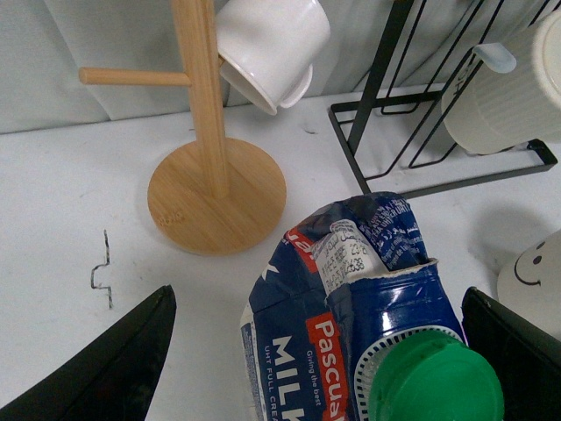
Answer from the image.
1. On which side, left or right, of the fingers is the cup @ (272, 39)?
Left.
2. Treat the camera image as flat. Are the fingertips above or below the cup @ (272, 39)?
Below.
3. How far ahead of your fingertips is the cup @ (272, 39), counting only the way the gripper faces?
0.162m.
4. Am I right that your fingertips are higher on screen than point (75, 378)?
Yes.
